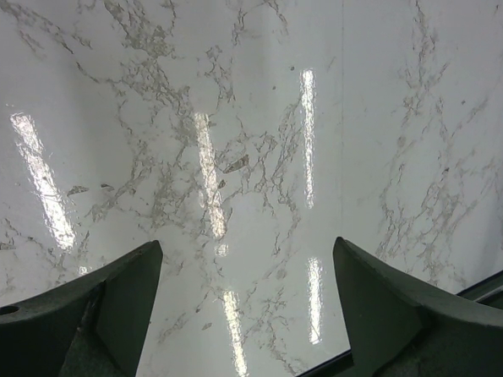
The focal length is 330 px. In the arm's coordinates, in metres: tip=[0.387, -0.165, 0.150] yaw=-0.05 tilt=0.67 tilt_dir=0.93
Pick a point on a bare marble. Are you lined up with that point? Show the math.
Bare marble: pixel (228, 126)
Spot straight below the gripper: (177, 176)
Offset right in the image ~ 0.044 m
Offset up in the image ~ 0.037 m
Image right, in the arm's axes = (cos(yaw), sin(yaw)) = (cos(-0.05), sin(-0.05)) = (0.999, -0.050)
Image up, in the arm's axes = (-sin(yaw), cos(yaw)) = (0.050, 0.999)
Move = offset right * image right + offset up * image up = 0.044 * (0.999, -0.050) + 0.037 * (0.050, 0.999) = (0.046, 0.035) m
Target = tip + move = (0.387, -0.165) + (0.046, 0.035) = (0.433, -0.130) m
Distance to move = sqrt(0.046**2 + 0.035**2) = 0.058 m
Lined up (within 0.02 m)? 0.058 >= 0.02, so no
